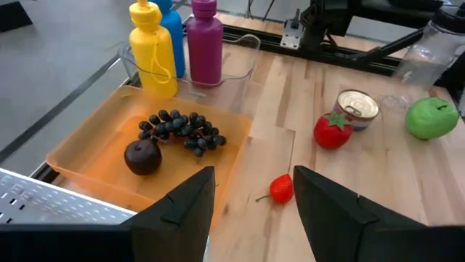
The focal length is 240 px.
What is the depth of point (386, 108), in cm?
53.7
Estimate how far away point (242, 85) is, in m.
0.559
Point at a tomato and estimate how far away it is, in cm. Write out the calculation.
Position in the image: (333, 130)
Opposite edges: (315, 140), (347, 120)
Apparent size = sqrt((347 - 315)^2 + (140 - 120)^2) = 38 px
True size ≈ 6.5 cm
Distance = focal length * true size / apparent size = 240 * 6.5 / 38 = 41.1 cm
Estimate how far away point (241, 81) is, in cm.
57.0
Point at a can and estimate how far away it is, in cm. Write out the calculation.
Position in the image: (356, 104)
Opposite edges: (341, 92), (370, 121)
Apparent size = sqrt((370 - 341)^2 + (121 - 92)^2) = 41 px
True size ≈ 8.5 cm
Distance = focal length * true size / apparent size = 240 * 8.5 / 41 = 49.8 cm
